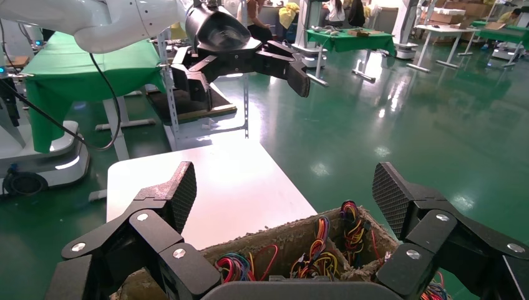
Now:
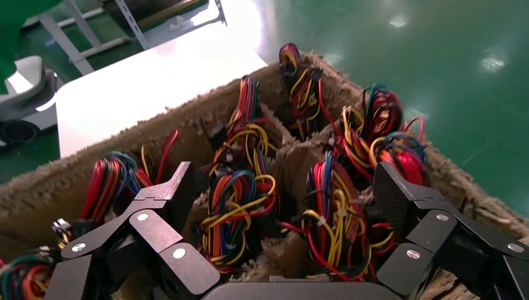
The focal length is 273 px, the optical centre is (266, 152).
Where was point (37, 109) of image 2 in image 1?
[56, 167]
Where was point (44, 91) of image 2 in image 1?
[69, 153]
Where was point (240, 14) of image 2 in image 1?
[255, 122]
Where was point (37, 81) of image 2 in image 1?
[69, 144]
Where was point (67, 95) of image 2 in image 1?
[118, 171]
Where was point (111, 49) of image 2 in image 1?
[136, 126]
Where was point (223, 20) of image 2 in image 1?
[246, 130]
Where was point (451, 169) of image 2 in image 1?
out of view
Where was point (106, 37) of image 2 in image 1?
[134, 115]
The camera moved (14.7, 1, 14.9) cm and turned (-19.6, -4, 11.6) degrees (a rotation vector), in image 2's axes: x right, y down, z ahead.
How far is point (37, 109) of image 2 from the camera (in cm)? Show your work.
In image 1: (56, 167)
Lens distortion: small
Without the rotation = (56, 167) rotated by (19.6, 4, -11.6) degrees = (80, 113)
Shift in x = 80 − 37 = 43 px
Pixels from centre = 80 − 266 = -186 px
Depth = (focal length × move right − pixels from centre × move ahead) / shift = (273 × 14.7 − (-186) × 14.9) / 43 = (4013.1 − (-2771.4)) / 43 = 6784.5 / 43 = 157.8 cm
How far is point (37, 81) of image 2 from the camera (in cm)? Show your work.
In image 1: (69, 144)
Lens distortion: small
Without the rotation = (69, 144) rotated by (19.6, 4, -11.6) degrees = (82, 89)
Shift in x = 82 − 37 = 45 px
Pixels from centre = 82 − 266 = -184 px
Depth = (focal length × move right − pixels from centre × move ahead) / shift = (273 × 14.7 − (-184) × 14.9) / 45 = (4013.1 − (-2741.6)) / 45 = 6754.7 / 45 = 150.1 cm
